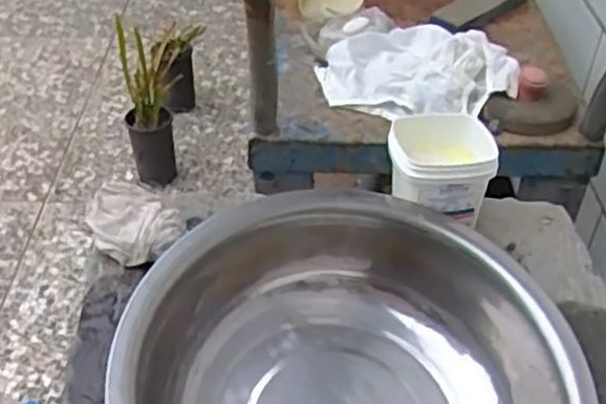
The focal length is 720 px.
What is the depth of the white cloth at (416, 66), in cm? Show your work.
Edge pixels: (315, 75), (520, 66)
Real span ≈ 28.3 cm
Span in pixels = √((520 − 315)² + (75 − 66)²) = 205 px
Depth = focal length × real span / span in pixels = 720 × 28.3 / 205 = 99.4 cm
